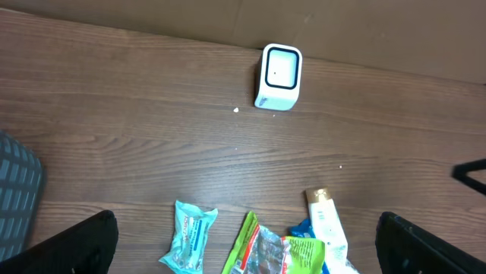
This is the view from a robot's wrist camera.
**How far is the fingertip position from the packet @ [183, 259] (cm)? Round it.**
I estimate 37 cm.

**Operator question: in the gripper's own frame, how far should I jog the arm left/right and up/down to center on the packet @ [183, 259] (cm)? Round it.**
To line the gripper up with the packet @ [183, 259] in its own frame, it should move 10 cm to the left and 29 cm down.

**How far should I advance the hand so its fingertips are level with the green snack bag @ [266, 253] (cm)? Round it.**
24 cm in the pointing direction.

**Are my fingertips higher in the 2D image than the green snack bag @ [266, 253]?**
Yes.

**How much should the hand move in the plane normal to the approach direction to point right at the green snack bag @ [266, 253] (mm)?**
You'd move 40 mm to the right and 311 mm down.

